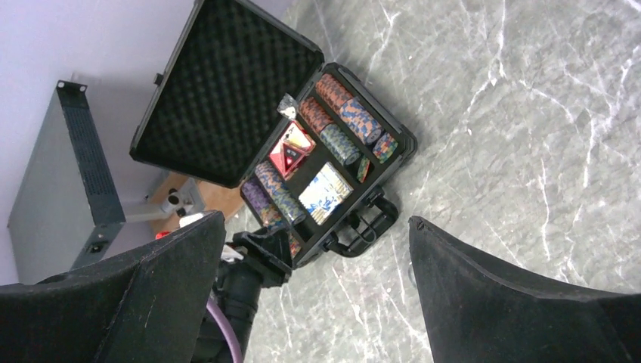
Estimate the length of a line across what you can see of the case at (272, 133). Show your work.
Real span ≈ 42.7 cm
Edges: (168, 63), (397, 217)
Apparent span = √((397 - 168)² + (217 - 63)²) = 276 px
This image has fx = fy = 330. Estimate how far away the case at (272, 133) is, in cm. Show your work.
Distance = focal length · real span / apparent span = 330 · 42.7 / 276 = 51.1 cm
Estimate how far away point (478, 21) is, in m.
0.467
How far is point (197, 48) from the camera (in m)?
0.500
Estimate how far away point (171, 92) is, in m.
0.529
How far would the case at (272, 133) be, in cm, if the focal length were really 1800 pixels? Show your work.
Distance = focal length · real span / apparent span = 1800 · 42.7 / 276 = 278.5 cm
